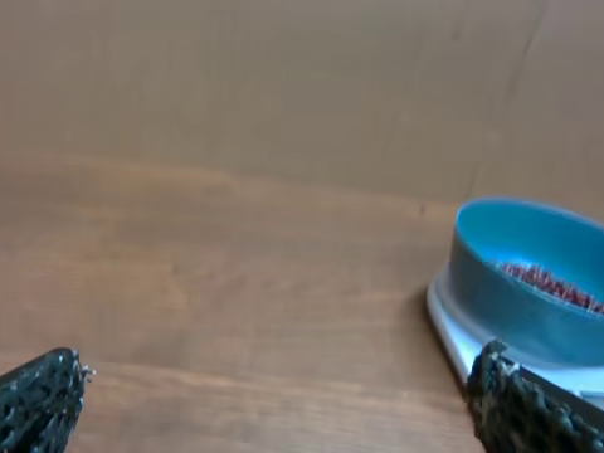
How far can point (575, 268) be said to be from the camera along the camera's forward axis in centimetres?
39.1

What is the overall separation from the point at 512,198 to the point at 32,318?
0.655m

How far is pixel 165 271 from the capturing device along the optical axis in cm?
38.7

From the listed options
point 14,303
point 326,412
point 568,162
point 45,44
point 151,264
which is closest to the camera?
point 326,412

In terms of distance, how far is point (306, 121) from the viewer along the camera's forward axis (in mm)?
584

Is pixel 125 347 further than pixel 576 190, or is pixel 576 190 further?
pixel 576 190

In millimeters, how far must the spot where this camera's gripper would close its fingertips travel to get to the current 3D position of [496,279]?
240

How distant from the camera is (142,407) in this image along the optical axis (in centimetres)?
26.2

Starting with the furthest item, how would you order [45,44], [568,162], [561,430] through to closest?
[568,162]
[45,44]
[561,430]

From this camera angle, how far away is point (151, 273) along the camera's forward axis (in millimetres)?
379

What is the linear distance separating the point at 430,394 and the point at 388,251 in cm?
20.1

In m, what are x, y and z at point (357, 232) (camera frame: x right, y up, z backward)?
(0.069, -0.007, -0.517)

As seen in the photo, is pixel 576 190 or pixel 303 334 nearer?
pixel 303 334

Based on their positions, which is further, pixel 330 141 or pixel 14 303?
pixel 330 141

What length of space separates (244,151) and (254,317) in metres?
0.317

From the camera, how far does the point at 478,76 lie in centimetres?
56.2

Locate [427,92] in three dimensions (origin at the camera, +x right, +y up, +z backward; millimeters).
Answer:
(171, 184, -570)

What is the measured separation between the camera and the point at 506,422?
0.281ft

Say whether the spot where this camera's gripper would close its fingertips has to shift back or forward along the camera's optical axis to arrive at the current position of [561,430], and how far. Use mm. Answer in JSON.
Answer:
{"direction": "back", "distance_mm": 25}

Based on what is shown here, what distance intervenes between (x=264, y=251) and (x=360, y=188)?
24.7 centimetres

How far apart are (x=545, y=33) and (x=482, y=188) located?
8.68 inches

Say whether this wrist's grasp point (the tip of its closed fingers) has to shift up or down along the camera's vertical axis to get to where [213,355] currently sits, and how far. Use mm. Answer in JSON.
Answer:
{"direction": "down", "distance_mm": 64}

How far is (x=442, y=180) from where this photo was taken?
2.090ft

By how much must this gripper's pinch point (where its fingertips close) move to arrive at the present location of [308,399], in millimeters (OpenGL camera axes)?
(10, -89, -196)

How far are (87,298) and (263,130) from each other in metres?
0.345

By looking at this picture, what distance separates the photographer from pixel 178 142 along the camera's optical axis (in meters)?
0.593

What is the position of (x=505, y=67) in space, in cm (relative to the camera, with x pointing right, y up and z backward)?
(27.1, 21.3, -55.7)
